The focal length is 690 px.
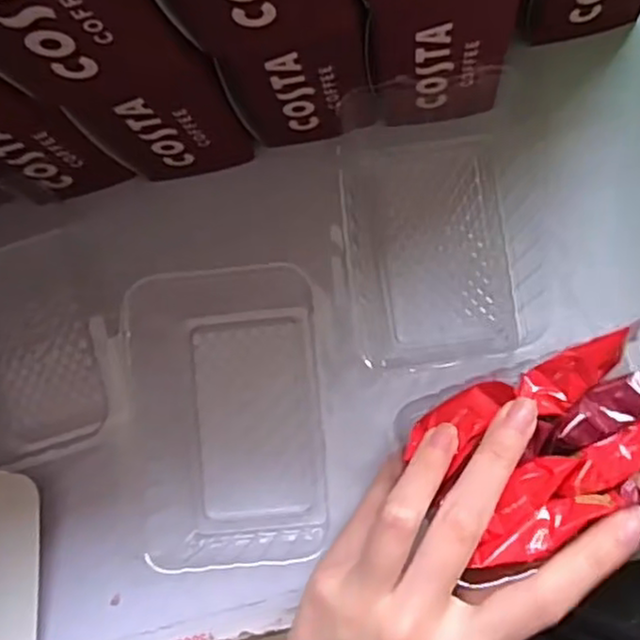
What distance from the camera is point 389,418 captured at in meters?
0.310

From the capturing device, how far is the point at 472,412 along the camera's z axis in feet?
0.868

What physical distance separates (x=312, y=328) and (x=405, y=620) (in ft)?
0.427

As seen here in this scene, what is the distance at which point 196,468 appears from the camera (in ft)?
1.023

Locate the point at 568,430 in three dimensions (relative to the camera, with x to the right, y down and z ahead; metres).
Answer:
(0.093, 0.042, 0.249)

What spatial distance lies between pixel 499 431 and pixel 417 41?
0.145 m

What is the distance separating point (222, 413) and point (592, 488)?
159 millimetres

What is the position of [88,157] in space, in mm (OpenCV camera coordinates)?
(-98, -68, 308)

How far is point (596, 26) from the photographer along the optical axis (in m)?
0.308

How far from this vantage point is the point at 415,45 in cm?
25.9

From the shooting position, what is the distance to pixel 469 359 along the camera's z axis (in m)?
0.307

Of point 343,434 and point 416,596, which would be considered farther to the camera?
point 343,434

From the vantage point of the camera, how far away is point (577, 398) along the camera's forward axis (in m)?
0.250

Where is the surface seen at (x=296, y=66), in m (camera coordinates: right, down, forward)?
(-0.008, -0.093, 0.264)

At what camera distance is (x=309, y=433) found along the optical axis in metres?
0.306

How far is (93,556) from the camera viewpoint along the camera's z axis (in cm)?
31.6

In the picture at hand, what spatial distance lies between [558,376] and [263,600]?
0.161m

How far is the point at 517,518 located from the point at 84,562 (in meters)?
0.195
